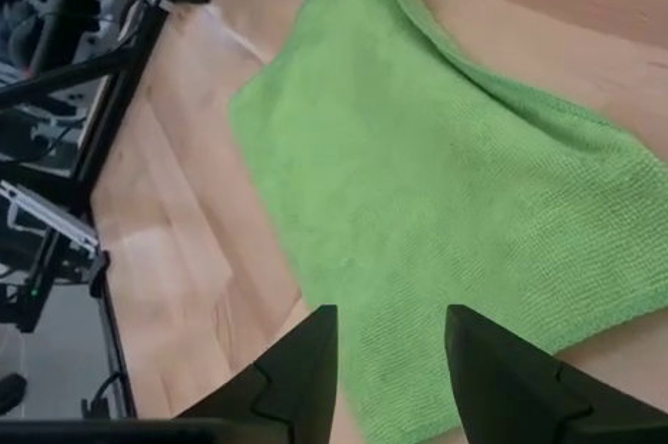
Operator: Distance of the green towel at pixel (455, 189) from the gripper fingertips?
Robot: Approx. 139 mm.
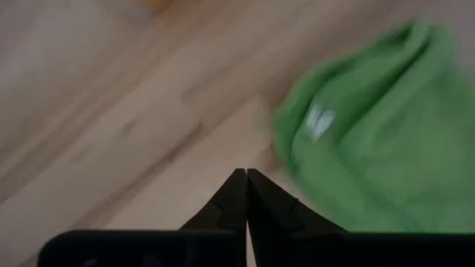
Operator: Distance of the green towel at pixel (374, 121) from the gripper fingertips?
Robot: Approx. 165 mm.
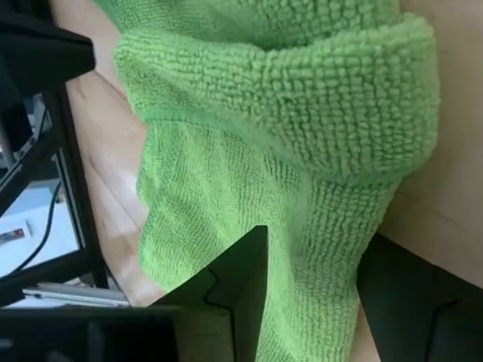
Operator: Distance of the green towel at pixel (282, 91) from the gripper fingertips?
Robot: Approx. 52 mm.
